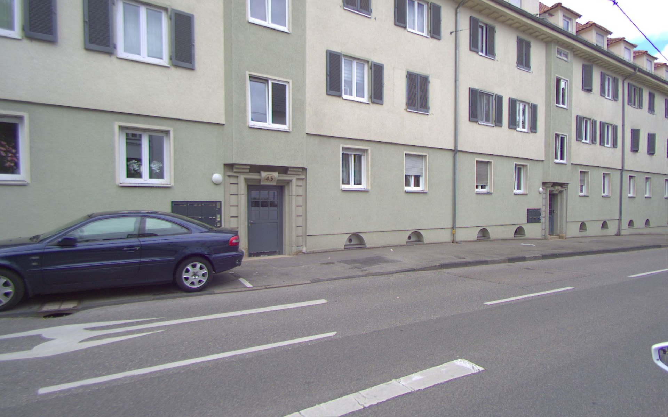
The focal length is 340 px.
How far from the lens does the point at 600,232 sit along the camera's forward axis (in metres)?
21.5

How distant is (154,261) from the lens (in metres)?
5.90

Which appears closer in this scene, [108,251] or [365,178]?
[108,251]

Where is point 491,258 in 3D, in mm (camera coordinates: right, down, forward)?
(4791, 1395, 10588)

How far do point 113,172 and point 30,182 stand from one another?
1557 millimetres

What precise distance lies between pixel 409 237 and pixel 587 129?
1495 centimetres

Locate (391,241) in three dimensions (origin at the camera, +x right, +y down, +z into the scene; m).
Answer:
(2.07, 1.10, 12.84)

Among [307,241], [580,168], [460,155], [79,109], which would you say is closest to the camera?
[79,109]

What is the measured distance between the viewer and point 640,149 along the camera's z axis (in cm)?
2458

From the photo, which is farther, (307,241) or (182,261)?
(307,241)

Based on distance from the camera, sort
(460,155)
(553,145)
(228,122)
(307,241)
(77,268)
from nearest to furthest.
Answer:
(77,268) < (228,122) < (307,241) < (460,155) < (553,145)

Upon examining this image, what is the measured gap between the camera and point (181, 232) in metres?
6.17

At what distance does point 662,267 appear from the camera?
9.50 meters

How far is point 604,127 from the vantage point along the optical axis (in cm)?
2203

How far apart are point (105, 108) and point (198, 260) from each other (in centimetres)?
480

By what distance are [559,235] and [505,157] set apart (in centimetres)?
591

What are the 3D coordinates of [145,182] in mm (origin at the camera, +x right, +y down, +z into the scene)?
(-4827, -691, 8652)

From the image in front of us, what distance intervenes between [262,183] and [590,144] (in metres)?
20.5

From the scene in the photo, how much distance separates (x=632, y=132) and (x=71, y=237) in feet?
101

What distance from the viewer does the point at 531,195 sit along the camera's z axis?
17686 millimetres

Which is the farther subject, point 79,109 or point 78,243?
point 79,109

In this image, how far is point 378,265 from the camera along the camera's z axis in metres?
8.67

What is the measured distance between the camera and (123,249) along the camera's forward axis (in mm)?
5616
